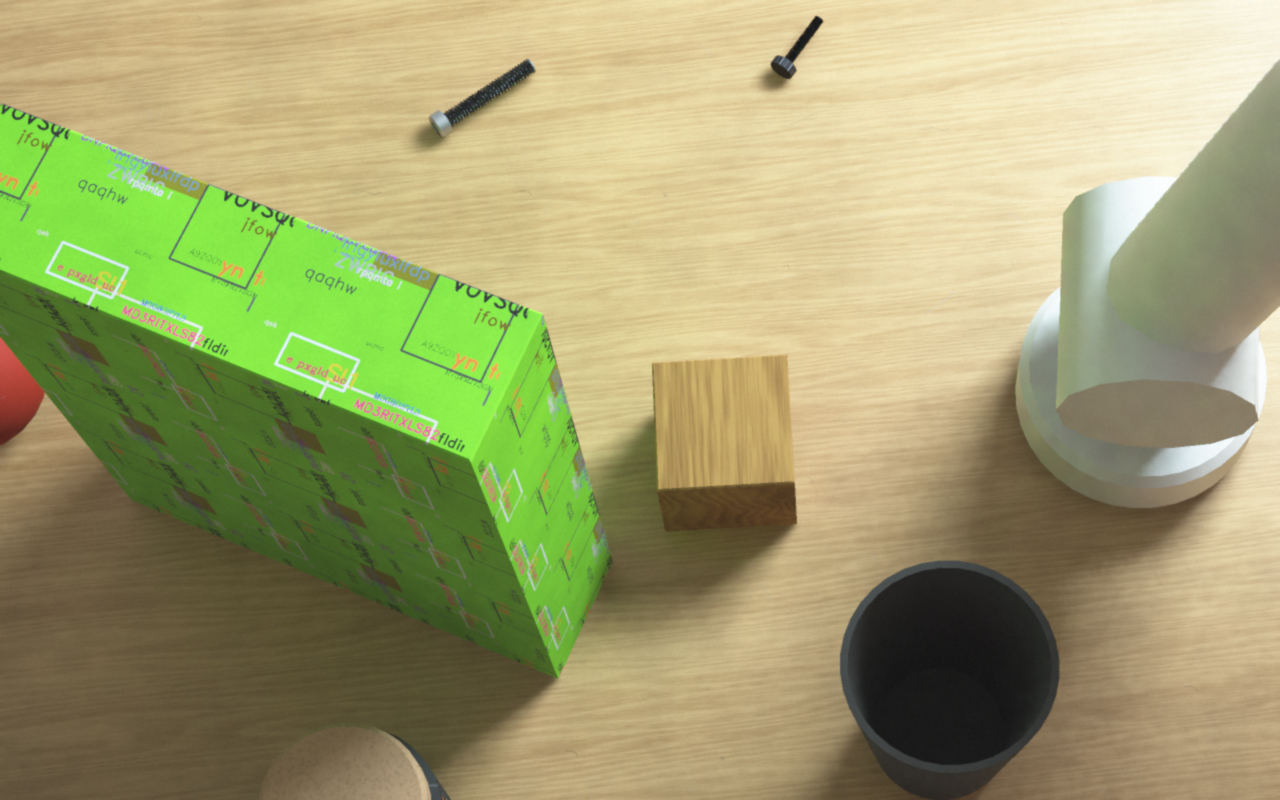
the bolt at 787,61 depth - 122.9 centimeters
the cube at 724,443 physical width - 5.7 centimeters
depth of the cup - 113.2 centimeters
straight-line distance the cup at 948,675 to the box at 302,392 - 36.3 centimeters
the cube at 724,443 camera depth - 111.8 centimeters
